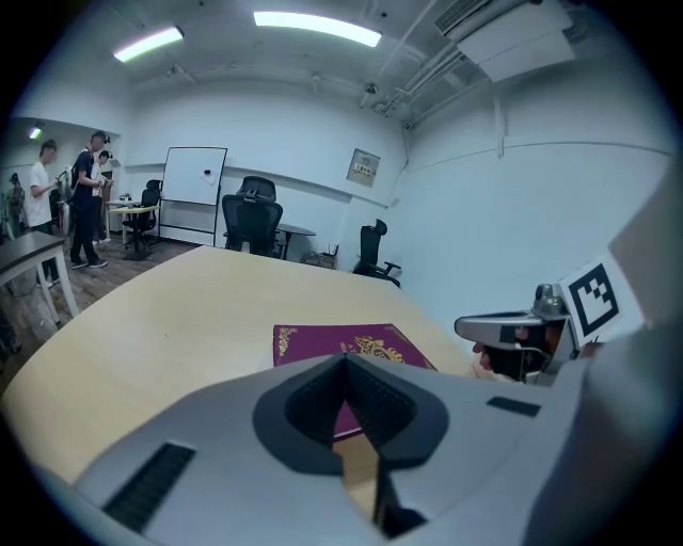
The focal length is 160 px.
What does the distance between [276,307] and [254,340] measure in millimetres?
126

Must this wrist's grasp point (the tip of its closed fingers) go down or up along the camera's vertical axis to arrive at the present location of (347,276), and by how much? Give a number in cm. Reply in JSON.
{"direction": "up", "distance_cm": 4.2}

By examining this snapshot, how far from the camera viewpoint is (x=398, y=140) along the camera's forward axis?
2.21 metres

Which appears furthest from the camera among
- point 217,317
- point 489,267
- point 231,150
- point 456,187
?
point 231,150

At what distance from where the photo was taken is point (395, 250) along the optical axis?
237.0 centimetres

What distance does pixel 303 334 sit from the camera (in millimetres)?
215

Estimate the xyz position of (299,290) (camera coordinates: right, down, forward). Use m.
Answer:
(-0.138, 0.053, 0.509)

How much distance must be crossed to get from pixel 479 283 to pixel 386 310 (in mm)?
1131

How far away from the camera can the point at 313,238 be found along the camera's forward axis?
2.73 meters

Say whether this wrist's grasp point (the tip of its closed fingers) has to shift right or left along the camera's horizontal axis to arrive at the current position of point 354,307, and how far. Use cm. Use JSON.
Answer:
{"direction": "right", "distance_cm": 3.3}

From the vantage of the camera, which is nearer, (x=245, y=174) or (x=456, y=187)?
(x=456, y=187)

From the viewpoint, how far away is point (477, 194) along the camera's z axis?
1150 mm

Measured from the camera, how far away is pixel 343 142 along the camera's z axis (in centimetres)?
213.4

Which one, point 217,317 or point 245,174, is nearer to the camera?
point 217,317

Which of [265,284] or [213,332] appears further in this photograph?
[265,284]

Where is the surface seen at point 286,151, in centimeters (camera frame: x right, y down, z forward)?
(-86.0, -190.4, 206.2)

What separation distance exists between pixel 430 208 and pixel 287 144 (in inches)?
90.09

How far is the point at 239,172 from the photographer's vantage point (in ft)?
6.76

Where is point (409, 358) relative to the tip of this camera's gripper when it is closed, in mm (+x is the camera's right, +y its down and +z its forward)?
(91, 71, 100)

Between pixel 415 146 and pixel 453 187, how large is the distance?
131.8cm

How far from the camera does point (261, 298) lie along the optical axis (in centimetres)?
40.6

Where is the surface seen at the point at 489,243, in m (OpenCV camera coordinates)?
(1.215, -0.255, 1.041)

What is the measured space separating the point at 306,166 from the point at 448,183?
6.608ft

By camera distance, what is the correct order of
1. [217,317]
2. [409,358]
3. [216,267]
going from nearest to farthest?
[409,358] < [217,317] < [216,267]

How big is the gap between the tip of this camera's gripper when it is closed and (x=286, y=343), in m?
0.12

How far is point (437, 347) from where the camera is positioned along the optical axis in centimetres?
39.9

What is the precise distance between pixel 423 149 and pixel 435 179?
726 mm
